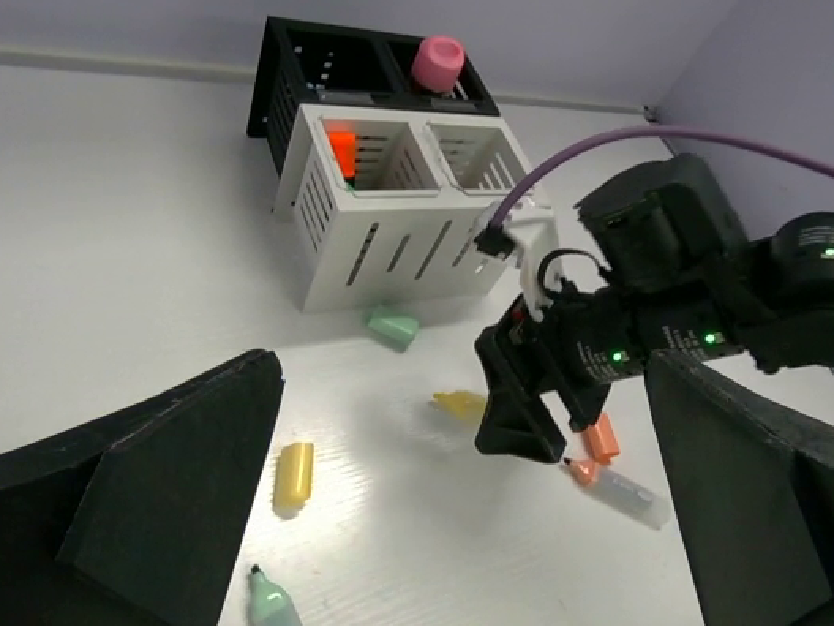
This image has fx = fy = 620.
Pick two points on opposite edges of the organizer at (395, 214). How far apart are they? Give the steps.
Real size ≈ 15.9 cm
Edges: (397, 302), (406, 112)
Size in the image = √((406 - 397)² + (302 - 112)²) = 190 px
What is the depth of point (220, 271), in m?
0.499
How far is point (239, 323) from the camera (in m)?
0.479
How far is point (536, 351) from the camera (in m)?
0.390
